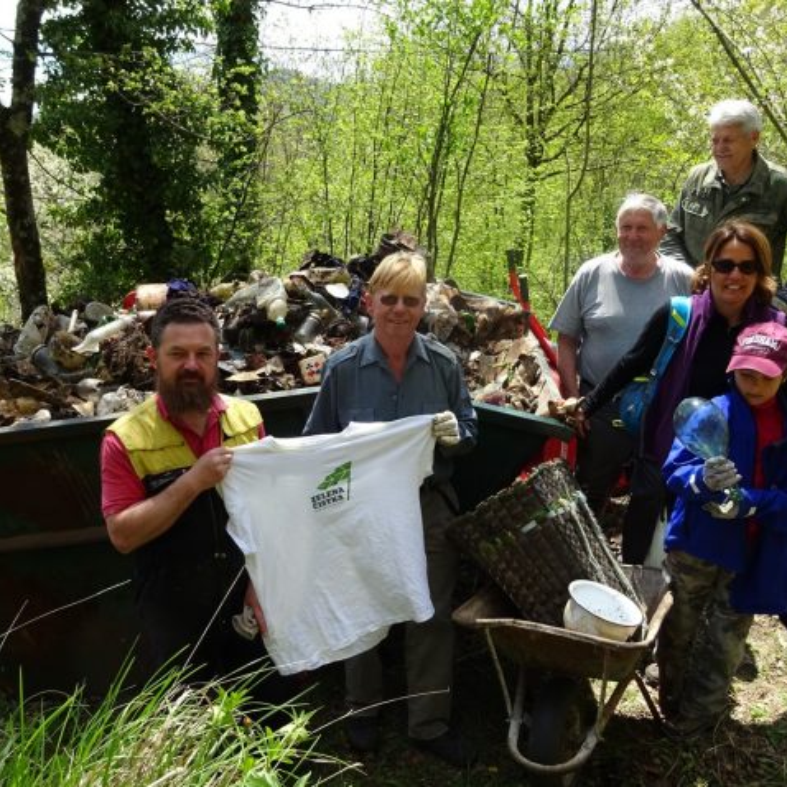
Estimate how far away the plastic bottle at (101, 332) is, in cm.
420.7
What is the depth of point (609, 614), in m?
2.57
